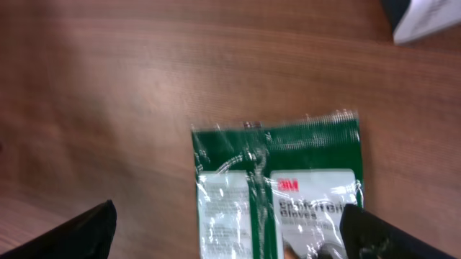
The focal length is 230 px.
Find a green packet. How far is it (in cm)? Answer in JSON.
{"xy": [279, 173], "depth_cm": 18.5}
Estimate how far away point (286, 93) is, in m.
0.208
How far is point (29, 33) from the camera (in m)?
0.289
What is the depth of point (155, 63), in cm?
24.2
